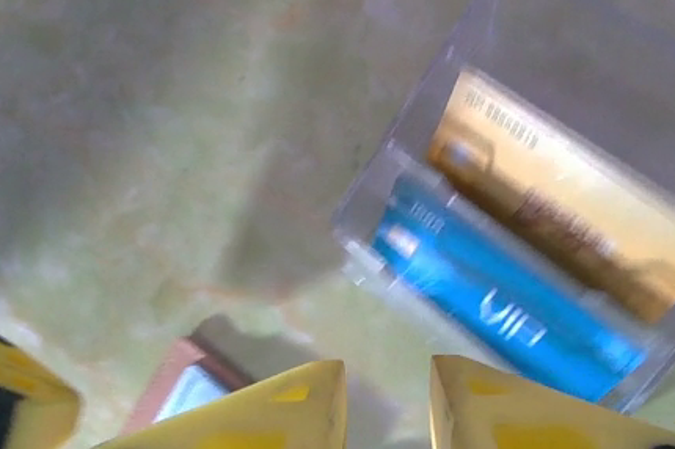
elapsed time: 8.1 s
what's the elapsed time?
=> 8.1 s
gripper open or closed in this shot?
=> It's open, with a gap between the two yellow fingertips.
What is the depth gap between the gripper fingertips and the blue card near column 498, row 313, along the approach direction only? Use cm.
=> 9cm.
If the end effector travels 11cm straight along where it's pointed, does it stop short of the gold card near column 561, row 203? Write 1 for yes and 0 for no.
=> 0
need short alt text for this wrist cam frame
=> Gripper above cards in a clear holder
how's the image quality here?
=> It's soft and blurry, so the small print on the cards is hard to read.
